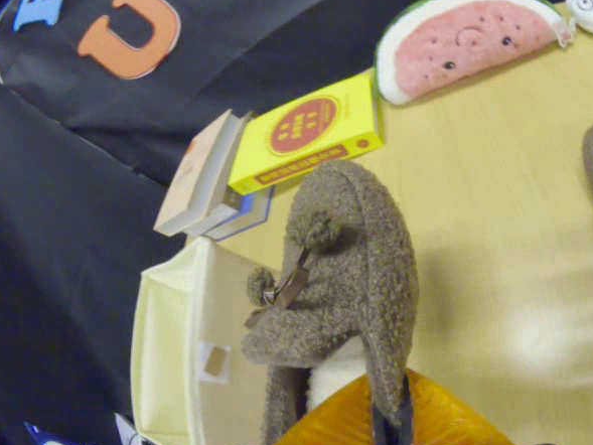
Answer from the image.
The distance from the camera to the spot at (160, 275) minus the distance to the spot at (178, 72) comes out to -13.9 in.
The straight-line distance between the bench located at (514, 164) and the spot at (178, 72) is 33.2 in.
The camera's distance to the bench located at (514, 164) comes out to 11.4 in.
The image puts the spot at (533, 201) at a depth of 10.1 in.
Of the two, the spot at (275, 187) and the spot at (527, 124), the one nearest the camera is the spot at (527, 124).
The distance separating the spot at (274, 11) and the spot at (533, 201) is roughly 27.4 in.
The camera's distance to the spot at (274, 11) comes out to 23.2 in.
